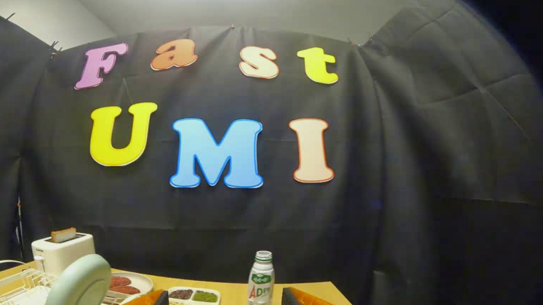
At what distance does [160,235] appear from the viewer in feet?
2.439

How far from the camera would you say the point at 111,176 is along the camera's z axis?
764 mm

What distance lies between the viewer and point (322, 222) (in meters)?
0.879

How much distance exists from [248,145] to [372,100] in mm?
653

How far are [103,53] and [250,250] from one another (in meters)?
1.375

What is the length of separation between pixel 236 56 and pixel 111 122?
670mm

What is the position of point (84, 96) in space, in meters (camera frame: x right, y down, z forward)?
(-0.859, -0.380, 0.835)

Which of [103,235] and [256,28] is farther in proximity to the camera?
[256,28]

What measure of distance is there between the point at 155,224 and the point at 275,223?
463 mm

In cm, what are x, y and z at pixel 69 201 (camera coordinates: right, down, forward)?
(-83.8, 18.3, 68.5)

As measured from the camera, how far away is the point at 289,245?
32.79 inches

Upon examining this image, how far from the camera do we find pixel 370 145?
98.4cm

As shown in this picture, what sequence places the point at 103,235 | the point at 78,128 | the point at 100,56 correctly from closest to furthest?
the point at 103,235
the point at 78,128
the point at 100,56

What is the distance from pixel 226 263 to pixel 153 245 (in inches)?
11.59

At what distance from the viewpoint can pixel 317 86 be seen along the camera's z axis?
3.491 ft

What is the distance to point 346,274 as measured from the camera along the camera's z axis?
826 millimetres

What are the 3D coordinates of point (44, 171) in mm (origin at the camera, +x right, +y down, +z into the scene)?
(-1019, 19, 684)

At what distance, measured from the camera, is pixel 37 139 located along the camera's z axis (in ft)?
2.346

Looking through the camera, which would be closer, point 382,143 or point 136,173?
point 136,173

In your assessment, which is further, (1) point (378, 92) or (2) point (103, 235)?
(1) point (378, 92)

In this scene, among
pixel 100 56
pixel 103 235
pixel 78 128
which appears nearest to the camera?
pixel 103 235

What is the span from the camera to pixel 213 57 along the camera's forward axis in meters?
1.012

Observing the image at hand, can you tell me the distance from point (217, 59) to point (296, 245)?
100.3 centimetres
